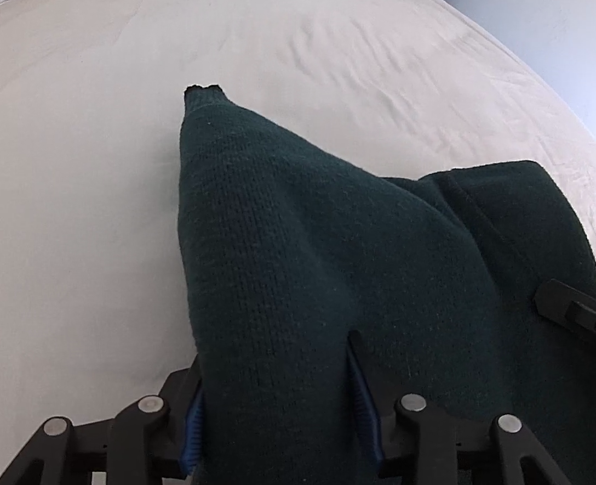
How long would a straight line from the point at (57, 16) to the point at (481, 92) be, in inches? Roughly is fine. 28
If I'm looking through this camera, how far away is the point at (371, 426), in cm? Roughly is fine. 7
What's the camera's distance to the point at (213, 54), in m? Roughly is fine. 0.32
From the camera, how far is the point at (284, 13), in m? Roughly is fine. 0.43
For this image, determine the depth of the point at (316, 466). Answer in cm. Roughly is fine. 8
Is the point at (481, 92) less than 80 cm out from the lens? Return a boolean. true
